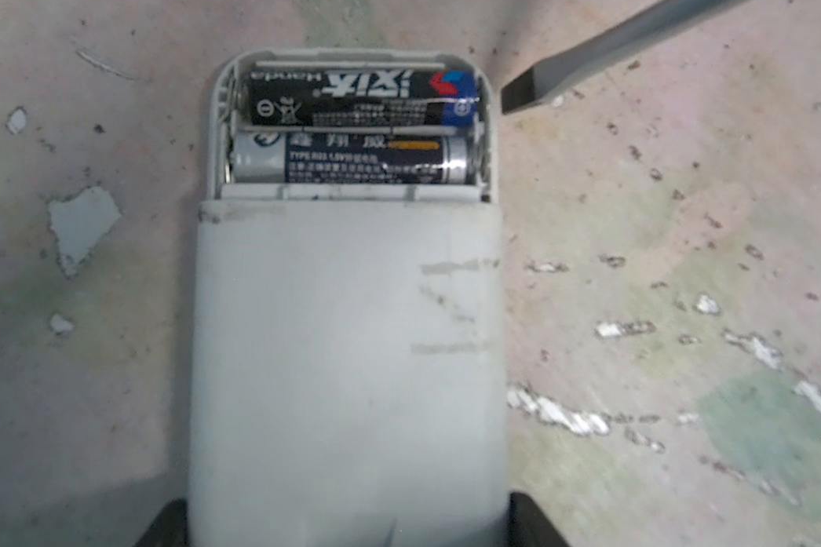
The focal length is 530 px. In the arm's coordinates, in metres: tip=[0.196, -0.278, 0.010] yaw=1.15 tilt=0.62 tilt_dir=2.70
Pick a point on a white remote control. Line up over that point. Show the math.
White remote control: at (345, 352)
Where the gripper would land: (339, 521)
Offset right in the image ≈ 0.001 m
Offset up in the image ≈ 0.028 m
Image right, in the arm's axes = (cos(yaw), sin(yaw)) = (cos(1.15), sin(1.15)) = (0.408, 0.913)
Image up, in the arm's axes = (-sin(yaw), cos(yaw)) = (-0.913, 0.408)
Move = offset right × image right + offset up × image up = 0.001 × (0.408, 0.913) + 0.028 × (-0.913, 0.408) = (-0.025, 0.012) m
New position = tip + move = (0.196, -0.278) + (-0.025, 0.012) = (0.171, -0.266) m
Distance to move = √((-0.025)² + 0.012²) = 0.028 m
Already lined up (within 0.02 m)? 0.028 ≥ 0.02, so no
